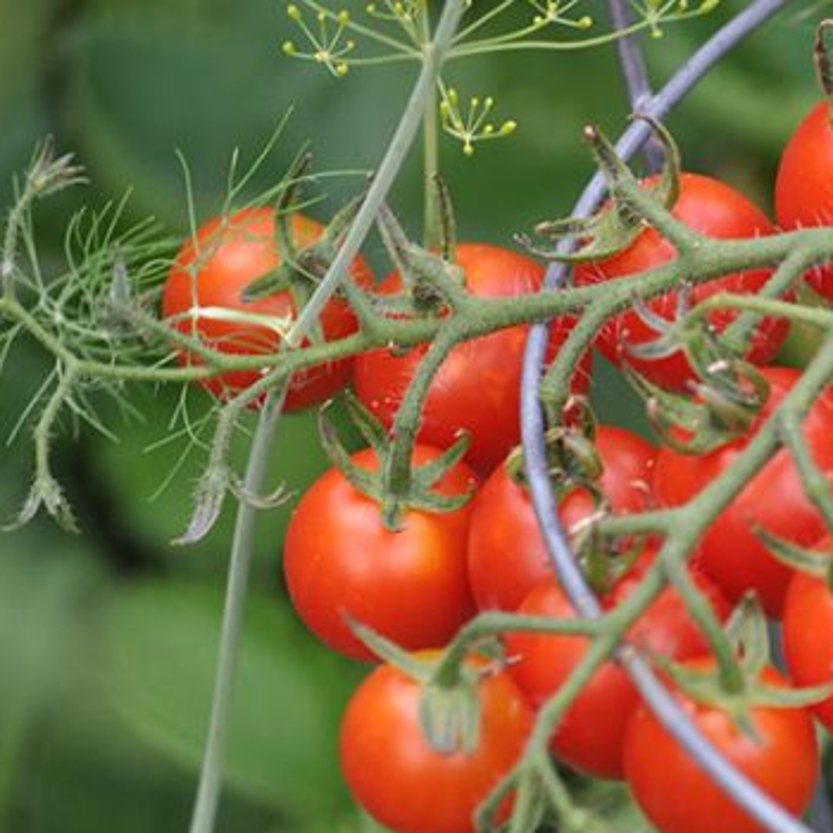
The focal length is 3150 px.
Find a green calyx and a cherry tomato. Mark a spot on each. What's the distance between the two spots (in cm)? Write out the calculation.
Green calyx: pixel (741, 674), depth ≈ 36.4 cm
Cherry tomato: pixel (774, 491), depth ≈ 38.9 cm
Difference in the image plane ≈ 2.2 cm
Depth difference = 38.9 - 36.4 = 2.5 cm
Distance = sqrt(difference in the image plane^2 + depth difference^2) = sqrt(2.2^2 + 2.5^2) = 3.3 cm
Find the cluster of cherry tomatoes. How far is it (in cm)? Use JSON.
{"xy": [500, 558], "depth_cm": 40.3}
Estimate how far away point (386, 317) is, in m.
0.403
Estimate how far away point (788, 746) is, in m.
0.381
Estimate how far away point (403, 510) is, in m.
0.411
